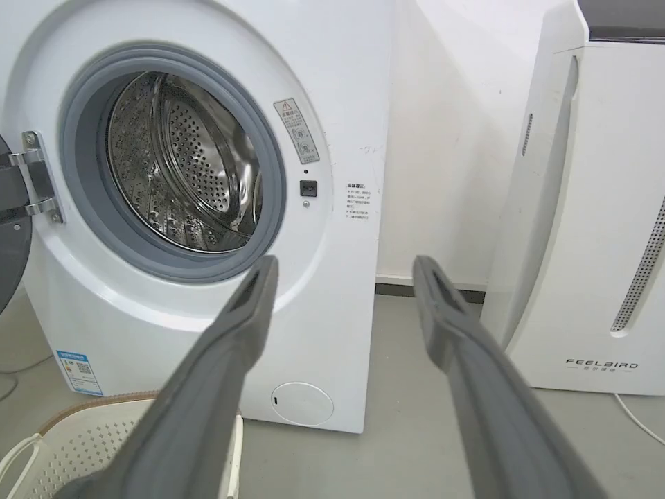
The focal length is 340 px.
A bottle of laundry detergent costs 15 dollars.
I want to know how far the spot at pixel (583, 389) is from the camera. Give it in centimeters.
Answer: 71.1
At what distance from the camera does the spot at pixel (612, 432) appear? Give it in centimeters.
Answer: 64.0
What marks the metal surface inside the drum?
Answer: The metal inside the drum is dotted with many small round holes.
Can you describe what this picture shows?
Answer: A robot's gripper points toward a white front-loading washing machine, with a basket on the floor at the lower left and a white FEELBIRD appliance on the right.
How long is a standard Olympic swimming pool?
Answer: 50 metres
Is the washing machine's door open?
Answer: Yes, the door is swung open to the left.
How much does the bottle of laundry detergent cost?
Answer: The bottle of detergent costs 15 dollars.
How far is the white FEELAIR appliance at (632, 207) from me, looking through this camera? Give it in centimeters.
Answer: 51.5
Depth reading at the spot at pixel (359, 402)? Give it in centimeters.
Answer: 58.7
